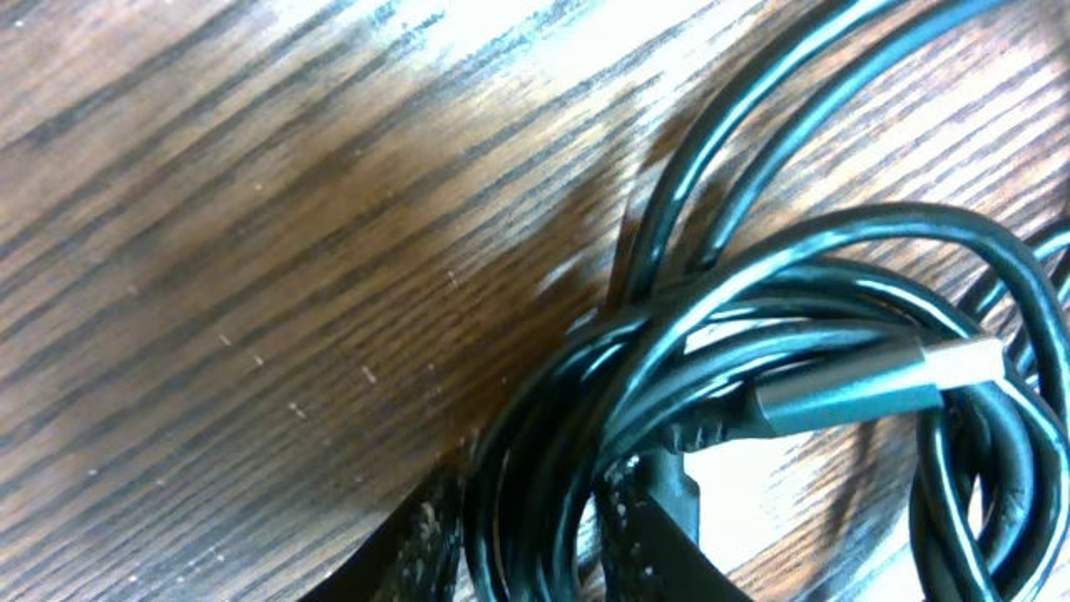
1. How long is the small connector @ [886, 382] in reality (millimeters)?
Around 35 mm, longest side.
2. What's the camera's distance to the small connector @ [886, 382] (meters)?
0.073 m from the camera.
